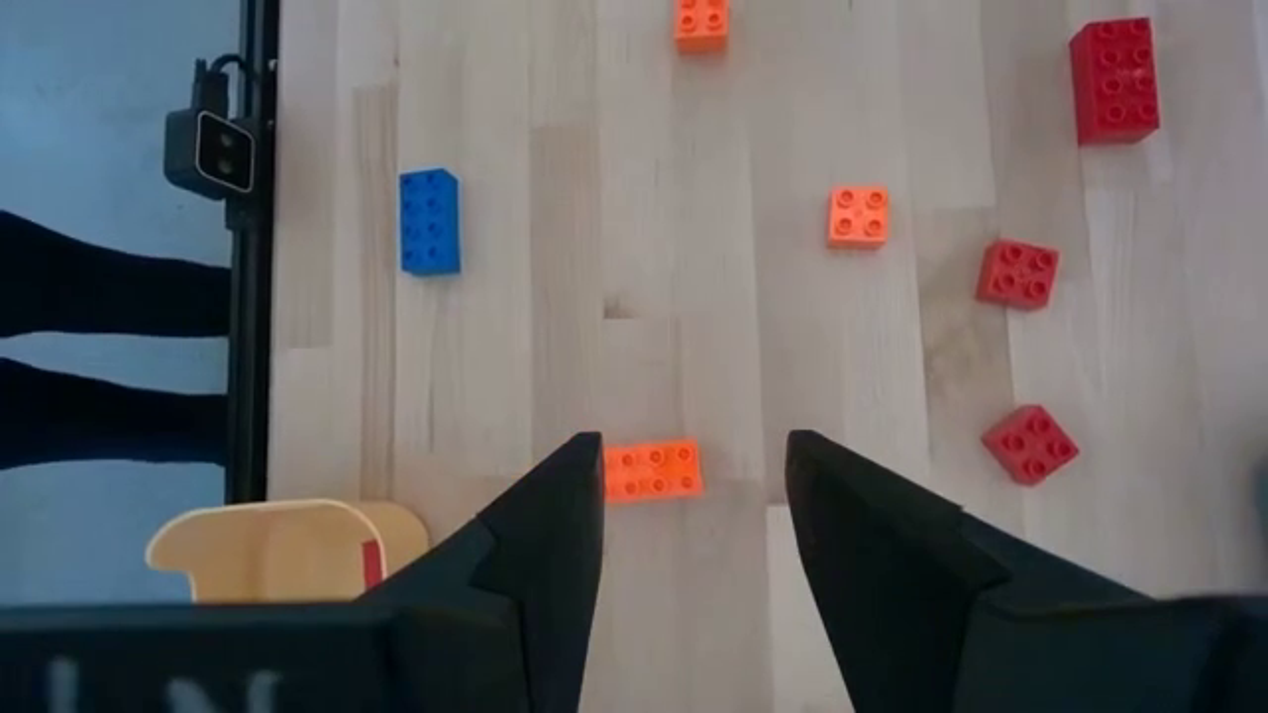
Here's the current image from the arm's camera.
Q1. After swapping the positions of the red block near (1027, 442) and the orange block near (648, 468) in an editor, which side of the red block near (1027, 442) is the orange block near (648, 468) on, right or left?
A1. Right.

Q2. If this photo were printed and then turned round through a full circle, which side would the yellow bin near (288, 551) be on, left or right?
A2. Left.

